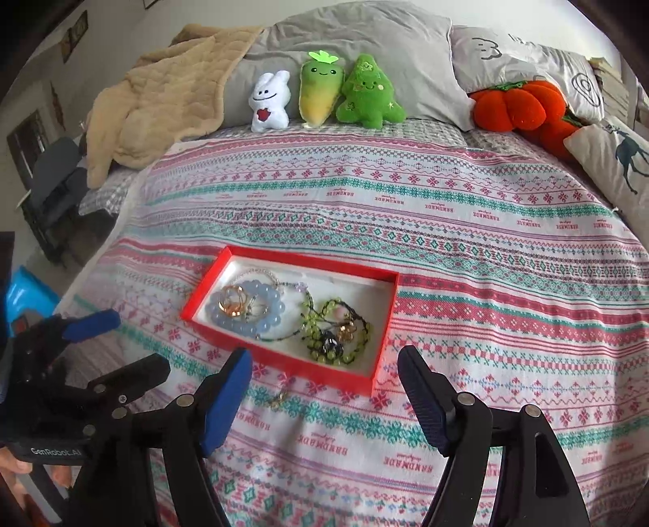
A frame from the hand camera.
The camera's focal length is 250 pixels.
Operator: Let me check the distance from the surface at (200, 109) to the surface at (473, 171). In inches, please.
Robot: Around 31.4 in.
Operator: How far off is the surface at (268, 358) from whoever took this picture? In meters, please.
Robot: Its depth is about 0.198 m.
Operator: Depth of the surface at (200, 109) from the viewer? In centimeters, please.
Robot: Approximately 58.7 cm.
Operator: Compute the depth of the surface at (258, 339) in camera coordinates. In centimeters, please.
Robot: Around 19.7 cm.
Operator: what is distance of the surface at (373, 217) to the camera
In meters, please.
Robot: That's 0.319 m.
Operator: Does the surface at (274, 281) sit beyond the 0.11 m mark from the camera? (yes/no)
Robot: yes
